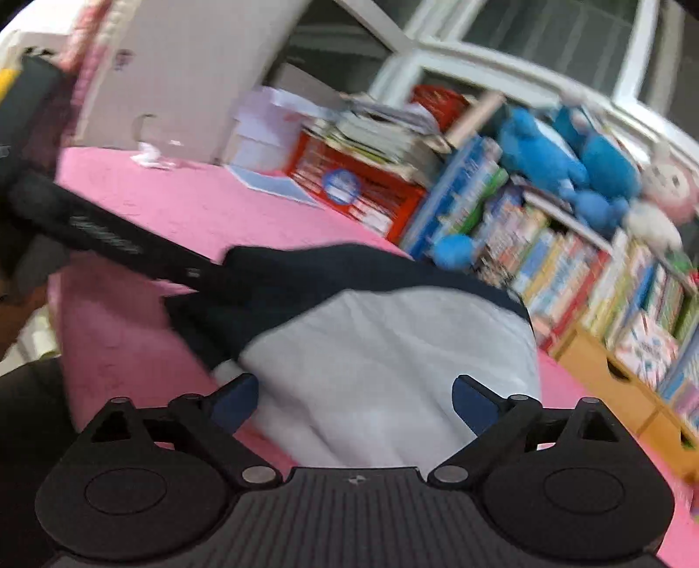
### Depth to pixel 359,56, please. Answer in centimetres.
70.1 cm.

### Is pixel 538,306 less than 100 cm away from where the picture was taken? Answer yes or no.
Yes.

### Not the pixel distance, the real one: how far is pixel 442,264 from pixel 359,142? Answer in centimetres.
29.0 cm.

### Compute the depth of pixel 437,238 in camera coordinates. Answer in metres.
0.591 m.

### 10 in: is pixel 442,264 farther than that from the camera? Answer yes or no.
Yes.

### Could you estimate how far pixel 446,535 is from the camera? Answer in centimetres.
3.9 cm.

